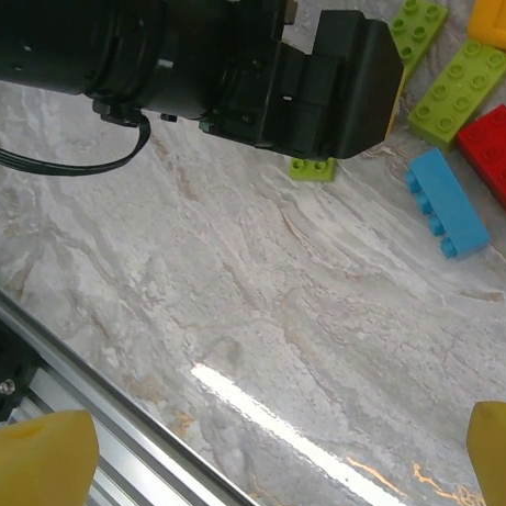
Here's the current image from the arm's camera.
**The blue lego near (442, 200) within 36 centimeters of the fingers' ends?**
yes

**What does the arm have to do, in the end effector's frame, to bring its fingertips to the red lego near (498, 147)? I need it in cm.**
The gripper should go 13.0 centimeters right, 2.7 centimeters up and 18.6 centimeters forward.

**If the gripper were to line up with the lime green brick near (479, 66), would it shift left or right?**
Pretty sure it's right.

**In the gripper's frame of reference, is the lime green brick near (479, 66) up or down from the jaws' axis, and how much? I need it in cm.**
Go 7.0 centimeters up.

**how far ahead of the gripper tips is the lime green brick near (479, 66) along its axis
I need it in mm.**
221 millimeters or so.

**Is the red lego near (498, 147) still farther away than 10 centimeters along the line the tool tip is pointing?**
yes

